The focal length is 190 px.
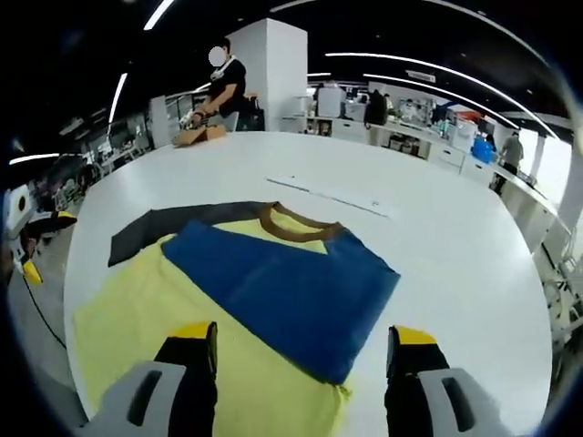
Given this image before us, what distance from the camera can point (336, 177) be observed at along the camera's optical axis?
0.446m

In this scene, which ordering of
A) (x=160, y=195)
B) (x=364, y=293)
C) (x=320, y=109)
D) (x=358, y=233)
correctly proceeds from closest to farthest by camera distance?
(x=364, y=293) → (x=358, y=233) → (x=160, y=195) → (x=320, y=109)

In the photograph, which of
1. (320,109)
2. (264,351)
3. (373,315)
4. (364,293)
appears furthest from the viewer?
(320,109)

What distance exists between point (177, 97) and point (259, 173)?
5.695m

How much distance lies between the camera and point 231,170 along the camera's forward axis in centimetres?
50.6

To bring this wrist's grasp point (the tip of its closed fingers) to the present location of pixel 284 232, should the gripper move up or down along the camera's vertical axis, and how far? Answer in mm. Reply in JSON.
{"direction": "up", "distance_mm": 61}

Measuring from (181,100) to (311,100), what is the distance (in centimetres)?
430.0

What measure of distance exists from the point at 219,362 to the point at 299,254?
15.7 centimetres

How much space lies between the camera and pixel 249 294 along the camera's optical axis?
193 mm

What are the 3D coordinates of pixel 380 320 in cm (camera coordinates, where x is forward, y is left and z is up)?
(17.0, -8.3, -8.6)

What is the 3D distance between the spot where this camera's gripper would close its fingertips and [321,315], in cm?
5.3

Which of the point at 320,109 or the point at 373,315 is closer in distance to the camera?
the point at 373,315

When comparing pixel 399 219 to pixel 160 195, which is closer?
pixel 399 219

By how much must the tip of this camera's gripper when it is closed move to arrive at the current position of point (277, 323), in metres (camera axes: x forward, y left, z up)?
(0.040, 0.032, -0.027)

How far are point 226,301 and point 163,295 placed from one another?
0.089 metres

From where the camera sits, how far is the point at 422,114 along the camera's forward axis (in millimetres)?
3545

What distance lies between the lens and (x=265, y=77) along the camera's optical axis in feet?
6.068

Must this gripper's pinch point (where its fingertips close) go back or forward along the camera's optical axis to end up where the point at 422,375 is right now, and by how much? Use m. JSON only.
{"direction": "back", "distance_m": 0.076}

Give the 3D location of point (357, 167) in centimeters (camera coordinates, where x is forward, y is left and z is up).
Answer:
(51.7, -17.0, 20.2)

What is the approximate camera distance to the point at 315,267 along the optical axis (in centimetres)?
22.4

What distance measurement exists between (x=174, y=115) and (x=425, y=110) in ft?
22.347

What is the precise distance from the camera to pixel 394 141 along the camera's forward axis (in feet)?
11.431

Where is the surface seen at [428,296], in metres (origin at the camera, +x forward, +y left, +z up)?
(0.186, -0.156, -0.072)

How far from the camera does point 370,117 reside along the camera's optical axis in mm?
1673

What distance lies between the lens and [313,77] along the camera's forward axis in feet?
14.365

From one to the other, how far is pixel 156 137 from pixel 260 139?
503.7 centimetres

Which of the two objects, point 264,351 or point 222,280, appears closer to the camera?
point 264,351
